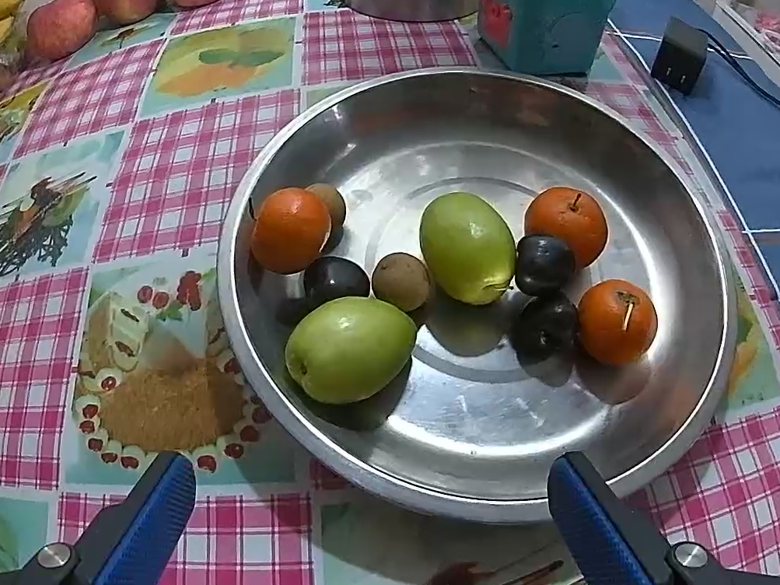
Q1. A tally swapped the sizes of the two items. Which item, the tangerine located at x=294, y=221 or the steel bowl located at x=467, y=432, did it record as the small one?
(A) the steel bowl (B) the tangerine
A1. (A) the steel bowl

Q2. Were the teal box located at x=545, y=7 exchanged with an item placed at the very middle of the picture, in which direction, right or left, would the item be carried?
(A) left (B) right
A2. (B) right

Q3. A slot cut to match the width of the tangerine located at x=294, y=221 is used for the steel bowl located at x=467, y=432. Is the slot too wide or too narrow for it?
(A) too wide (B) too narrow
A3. (B) too narrow

